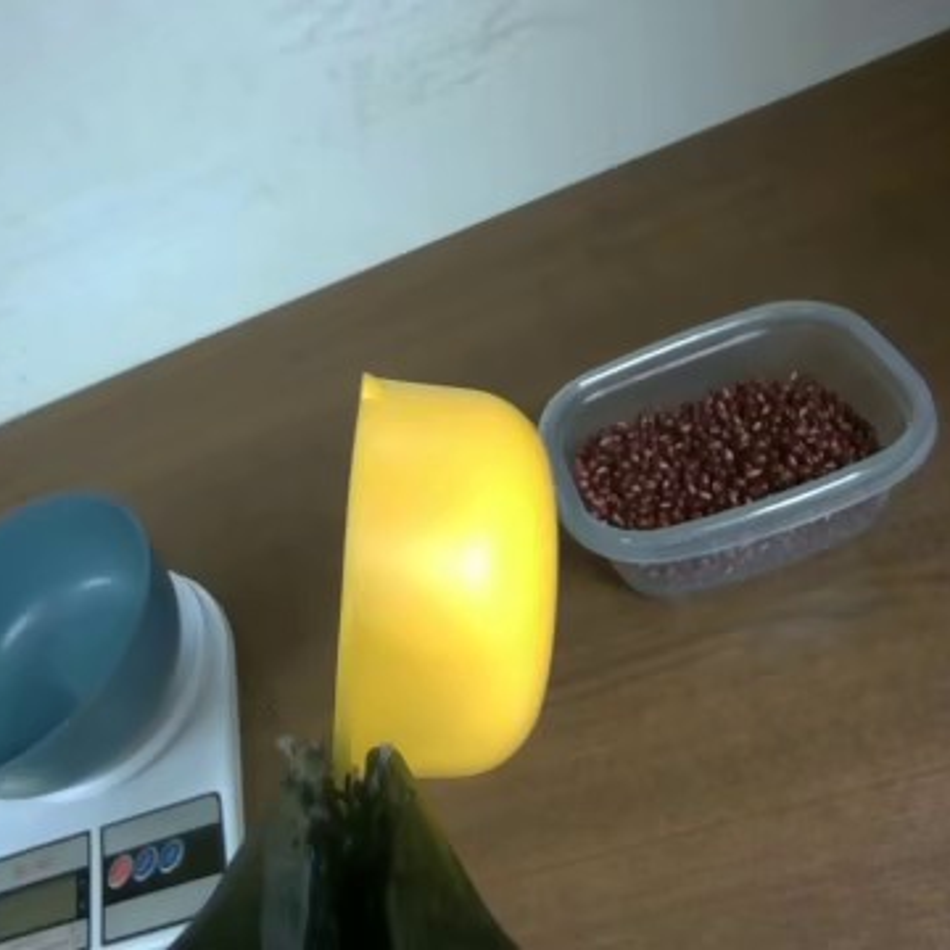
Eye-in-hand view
Prompt: Would a person facing the camera need to reach to their right to get the bowl near <27, 663>?
1) no 2) yes
Response: 2

Prompt: If you were aiming the camera, would you swing it right or left to put the scale near <104, 856> dead centre?
1) right 2) left
Response: 2

